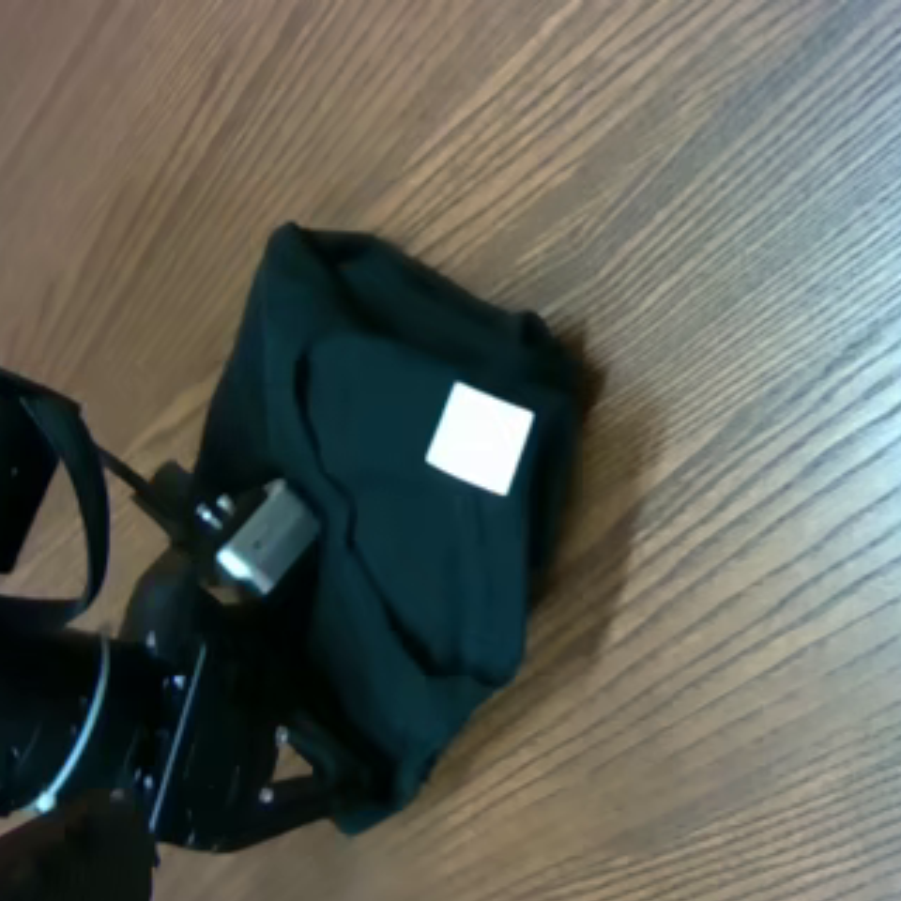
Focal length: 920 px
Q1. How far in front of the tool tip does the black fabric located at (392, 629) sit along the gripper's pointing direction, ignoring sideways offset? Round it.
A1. Roughly 23 centimetres

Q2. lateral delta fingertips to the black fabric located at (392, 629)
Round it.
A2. 7 centimetres to the left

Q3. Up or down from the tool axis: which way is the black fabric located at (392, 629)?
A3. Down

